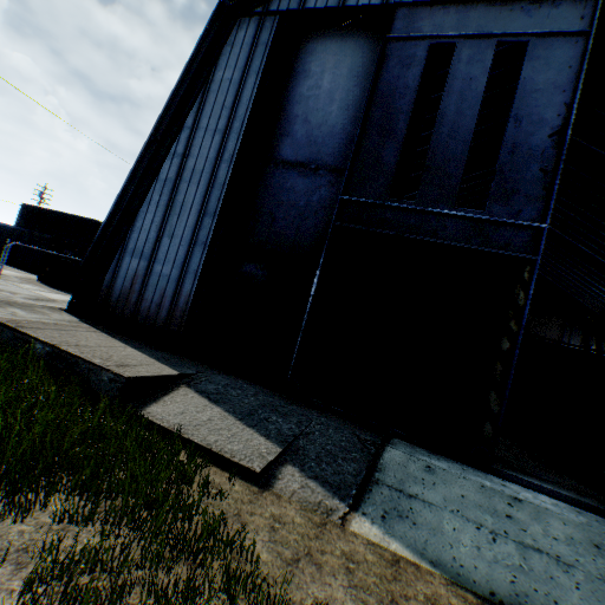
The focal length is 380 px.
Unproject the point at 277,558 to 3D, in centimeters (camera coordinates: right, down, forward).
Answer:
(-28, 279, 428)

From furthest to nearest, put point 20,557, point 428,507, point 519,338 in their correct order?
point 519,338 → point 428,507 → point 20,557

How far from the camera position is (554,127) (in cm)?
789

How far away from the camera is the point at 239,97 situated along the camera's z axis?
444 inches

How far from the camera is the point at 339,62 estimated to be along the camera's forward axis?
1074 cm

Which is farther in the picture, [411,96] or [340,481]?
[411,96]

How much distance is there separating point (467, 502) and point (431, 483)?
0.57 metres

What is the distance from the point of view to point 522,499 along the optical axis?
21.2ft

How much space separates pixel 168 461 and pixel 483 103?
2138 centimetres

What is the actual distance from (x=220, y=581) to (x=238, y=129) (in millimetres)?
10859

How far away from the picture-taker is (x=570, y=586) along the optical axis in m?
4.96

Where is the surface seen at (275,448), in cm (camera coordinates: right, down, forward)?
(-45, 245, 654)

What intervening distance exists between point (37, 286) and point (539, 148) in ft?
77.0

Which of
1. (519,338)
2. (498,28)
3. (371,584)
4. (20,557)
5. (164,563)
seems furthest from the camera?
(498,28)

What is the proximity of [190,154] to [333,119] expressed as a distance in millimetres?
4561

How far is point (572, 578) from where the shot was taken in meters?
5.09

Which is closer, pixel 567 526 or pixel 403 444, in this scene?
pixel 567 526

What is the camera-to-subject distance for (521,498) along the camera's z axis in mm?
6497

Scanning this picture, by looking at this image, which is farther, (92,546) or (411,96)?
(411,96)

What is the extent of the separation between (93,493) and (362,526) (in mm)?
3464

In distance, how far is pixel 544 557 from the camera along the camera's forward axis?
17.6 feet

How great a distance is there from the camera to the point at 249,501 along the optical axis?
5295 mm

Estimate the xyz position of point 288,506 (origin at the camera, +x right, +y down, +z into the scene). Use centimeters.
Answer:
(-19, 285, 546)
